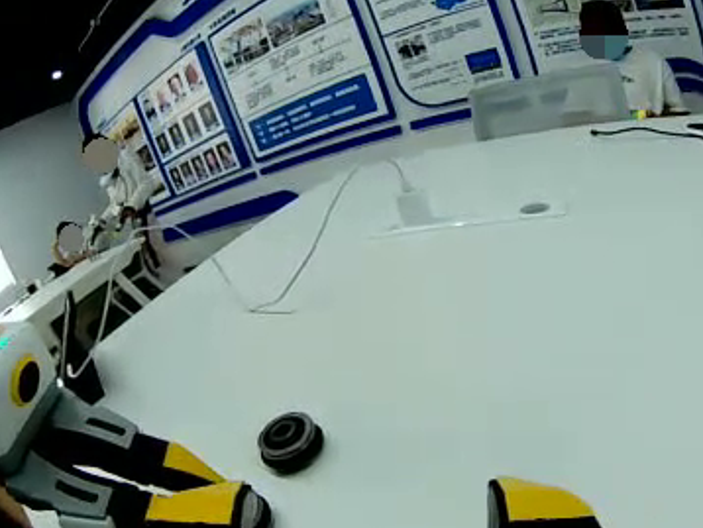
(1) i need the depth for point [346, 479]
Solution: 0.23 meters
(2) Check which of point [497, 185] and point [407, 77] is farther from the camera.
Solution: Point [407, 77]
(3) How far does the camera sit from point [698, 369]?
Solution: 0.18 meters
